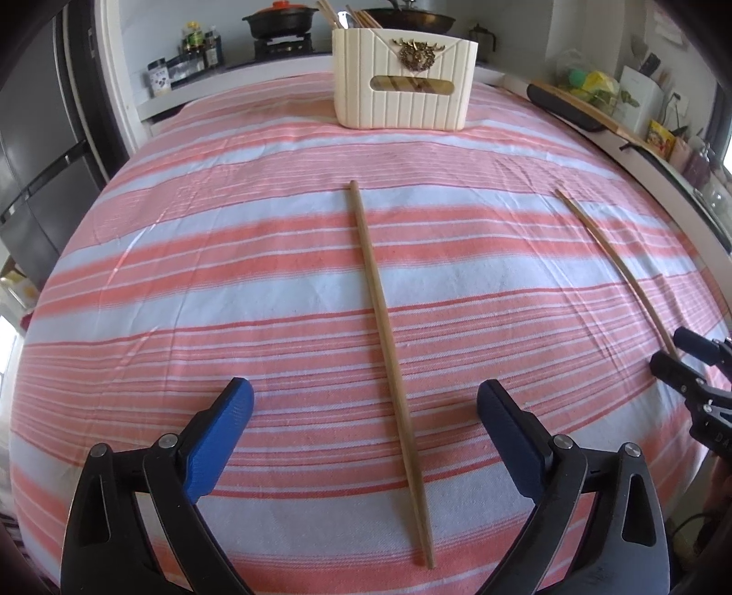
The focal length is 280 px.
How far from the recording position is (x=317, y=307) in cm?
13.8

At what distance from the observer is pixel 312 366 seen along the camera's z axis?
119 mm

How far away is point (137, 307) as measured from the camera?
134 millimetres

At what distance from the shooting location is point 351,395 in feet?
0.368

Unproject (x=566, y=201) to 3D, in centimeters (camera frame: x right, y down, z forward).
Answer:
(20.0, -10.0, 21.3)

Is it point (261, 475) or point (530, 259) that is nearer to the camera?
point (261, 475)

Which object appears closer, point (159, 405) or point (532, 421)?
point (532, 421)

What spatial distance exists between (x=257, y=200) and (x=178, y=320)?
0.108 meters

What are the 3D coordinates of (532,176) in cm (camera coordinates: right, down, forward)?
(17.5, -13.0, 23.3)

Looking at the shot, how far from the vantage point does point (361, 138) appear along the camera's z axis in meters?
0.254

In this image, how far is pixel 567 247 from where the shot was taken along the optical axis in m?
0.172

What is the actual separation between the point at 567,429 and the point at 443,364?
7.2 centimetres

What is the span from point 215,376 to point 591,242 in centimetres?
28.3

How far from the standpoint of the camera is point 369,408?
109 millimetres

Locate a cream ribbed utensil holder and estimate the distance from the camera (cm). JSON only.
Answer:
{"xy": [402, 91], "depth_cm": 24.2}

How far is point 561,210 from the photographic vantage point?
0.662 feet

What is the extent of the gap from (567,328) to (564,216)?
12.8 cm

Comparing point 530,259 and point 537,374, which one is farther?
point 530,259

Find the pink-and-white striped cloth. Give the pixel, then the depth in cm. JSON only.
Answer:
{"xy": [228, 256], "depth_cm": 15.8}
